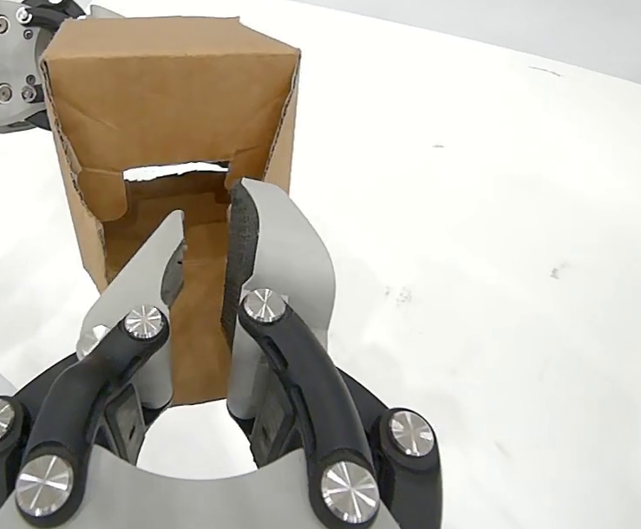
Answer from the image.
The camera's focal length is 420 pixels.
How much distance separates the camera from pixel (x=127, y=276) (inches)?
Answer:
3.8 inches
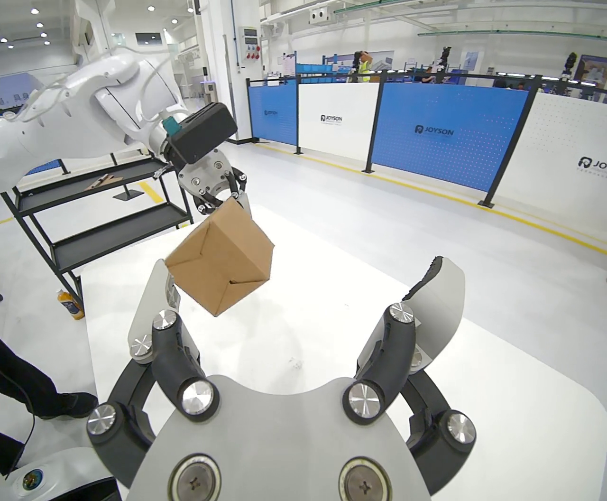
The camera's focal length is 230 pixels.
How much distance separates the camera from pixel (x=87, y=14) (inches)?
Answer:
135.1 inches
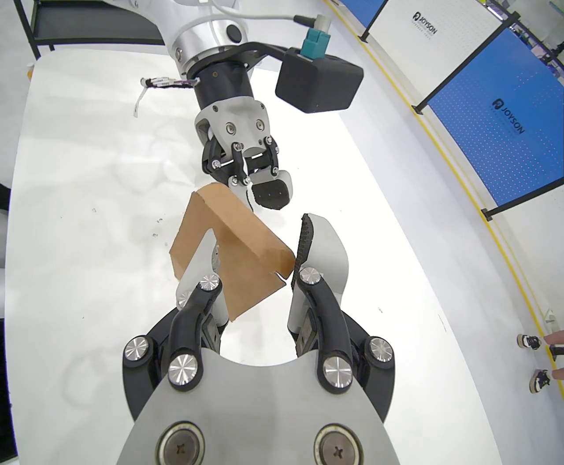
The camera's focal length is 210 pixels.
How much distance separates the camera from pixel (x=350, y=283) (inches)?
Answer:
12.9 inches
